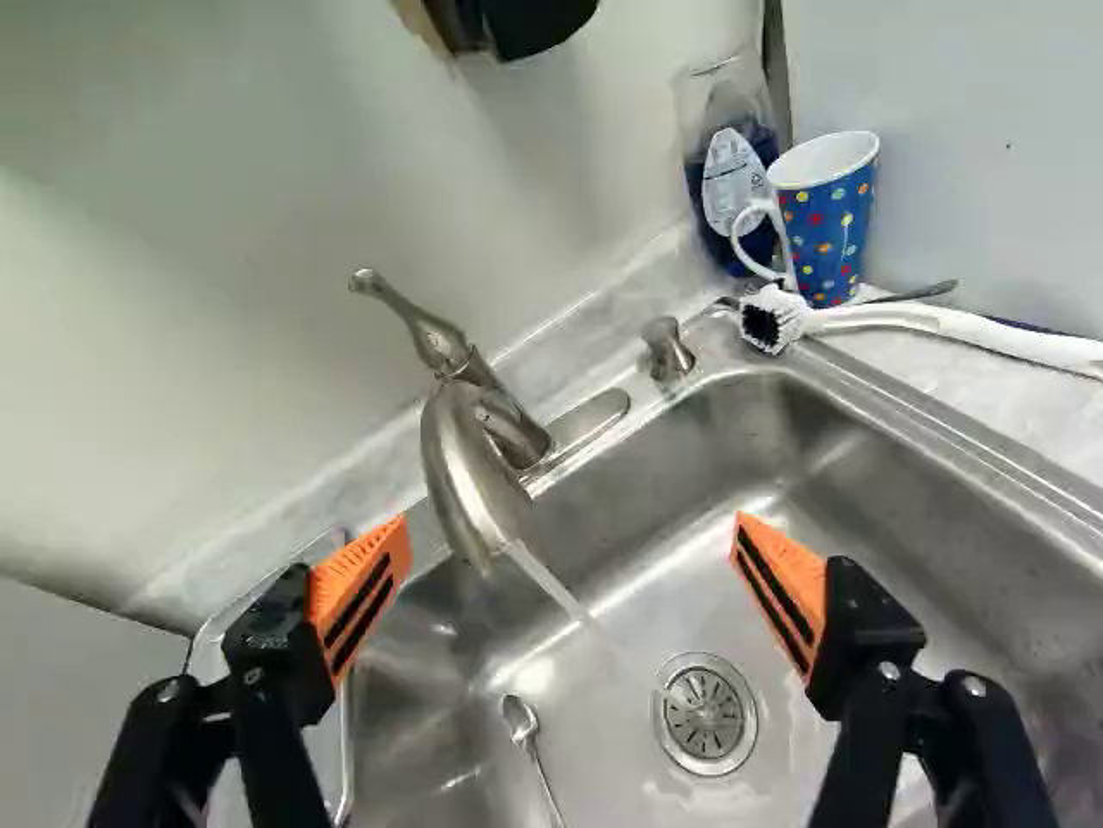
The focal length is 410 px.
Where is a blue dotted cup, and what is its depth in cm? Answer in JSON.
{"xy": [821, 180], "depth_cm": 33.9}
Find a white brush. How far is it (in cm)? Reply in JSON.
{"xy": [776, 318], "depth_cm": 39.8}
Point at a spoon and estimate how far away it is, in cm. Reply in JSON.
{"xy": [523, 720], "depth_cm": 49.5}
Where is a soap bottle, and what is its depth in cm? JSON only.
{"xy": [726, 116], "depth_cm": 38.3}
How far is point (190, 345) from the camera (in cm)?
38.5
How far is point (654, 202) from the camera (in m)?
0.48
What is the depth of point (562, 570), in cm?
51.7
